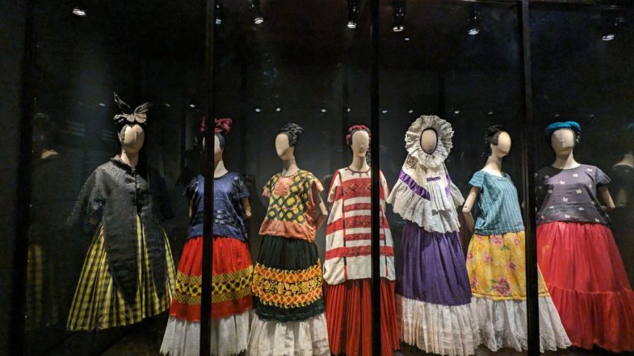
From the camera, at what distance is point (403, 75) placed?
177 cm

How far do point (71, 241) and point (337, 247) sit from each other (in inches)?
55.0

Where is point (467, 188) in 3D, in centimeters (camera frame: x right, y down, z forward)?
(93, 7, 172)

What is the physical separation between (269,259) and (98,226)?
0.90m

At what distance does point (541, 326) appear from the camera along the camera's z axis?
5.26 feet

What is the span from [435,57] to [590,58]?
0.96 m

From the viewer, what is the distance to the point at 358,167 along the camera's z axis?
1.63 metres

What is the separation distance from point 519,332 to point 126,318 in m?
2.14

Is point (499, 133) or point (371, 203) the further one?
point (499, 133)

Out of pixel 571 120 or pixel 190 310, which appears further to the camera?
pixel 571 120

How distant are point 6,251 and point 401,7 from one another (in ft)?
7.55

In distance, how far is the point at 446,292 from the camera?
1535 mm

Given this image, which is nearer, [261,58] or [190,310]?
[190,310]

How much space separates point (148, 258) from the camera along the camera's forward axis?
1450mm

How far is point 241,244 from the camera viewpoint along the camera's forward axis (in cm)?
155

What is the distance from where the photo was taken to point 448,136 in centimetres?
170

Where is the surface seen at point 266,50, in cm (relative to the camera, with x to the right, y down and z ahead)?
(-31, -78, 168)

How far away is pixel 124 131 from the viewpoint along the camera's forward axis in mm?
1457

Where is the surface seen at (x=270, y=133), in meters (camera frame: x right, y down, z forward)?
(-0.28, -0.27, 1.67)

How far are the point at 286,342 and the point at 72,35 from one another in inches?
78.4

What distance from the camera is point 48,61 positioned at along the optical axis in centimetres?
138
